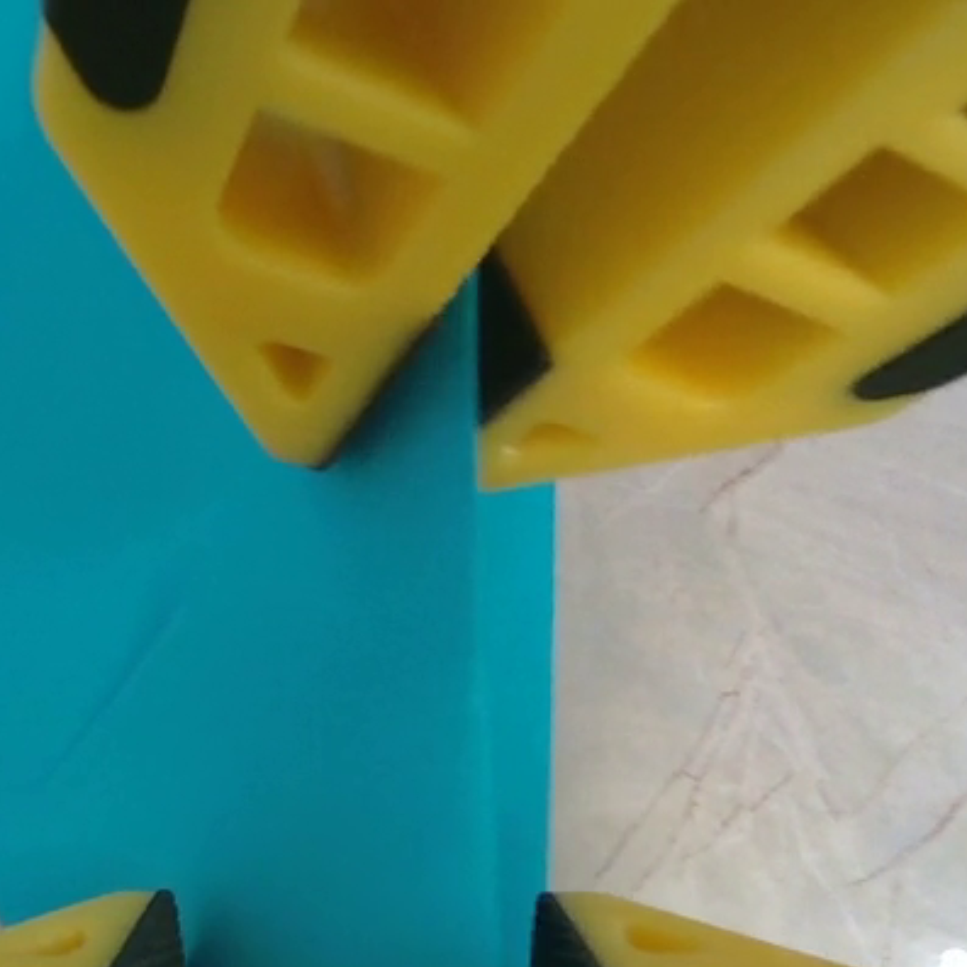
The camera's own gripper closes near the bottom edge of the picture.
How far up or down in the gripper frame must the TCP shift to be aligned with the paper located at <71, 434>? 37 millimeters up
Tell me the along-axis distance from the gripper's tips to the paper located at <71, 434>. around 47 millimeters
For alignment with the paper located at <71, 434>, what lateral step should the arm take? 35 millimeters left
